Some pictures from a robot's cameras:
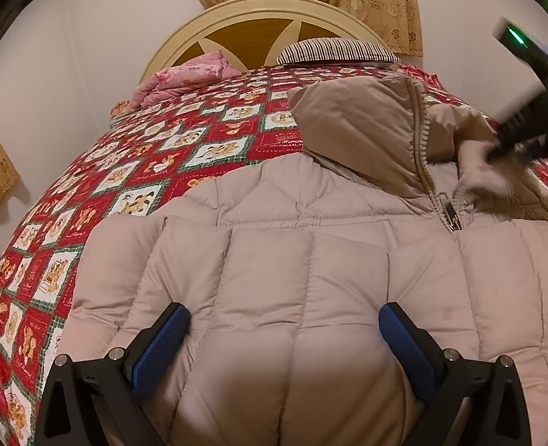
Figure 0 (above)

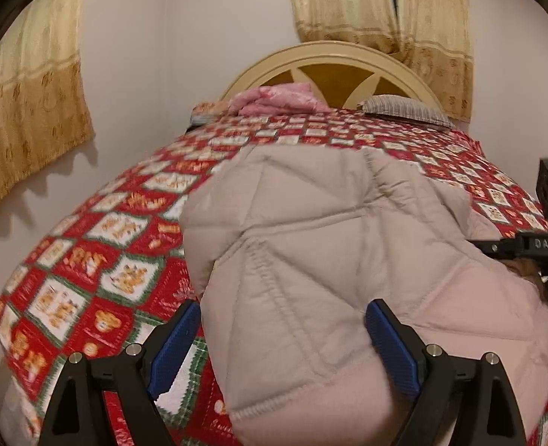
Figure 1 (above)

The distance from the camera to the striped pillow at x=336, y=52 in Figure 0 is 94.2 centimetres.
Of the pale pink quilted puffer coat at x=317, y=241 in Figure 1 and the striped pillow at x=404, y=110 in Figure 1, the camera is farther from the striped pillow.
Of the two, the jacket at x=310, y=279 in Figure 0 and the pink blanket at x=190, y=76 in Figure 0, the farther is the pink blanket.
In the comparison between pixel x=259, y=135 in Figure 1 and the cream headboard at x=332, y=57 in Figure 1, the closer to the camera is pixel x=259, y=135 in Figure 1.
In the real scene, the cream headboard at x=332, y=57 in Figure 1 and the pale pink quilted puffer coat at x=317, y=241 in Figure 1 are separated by 167.8 centimetres, point to point.
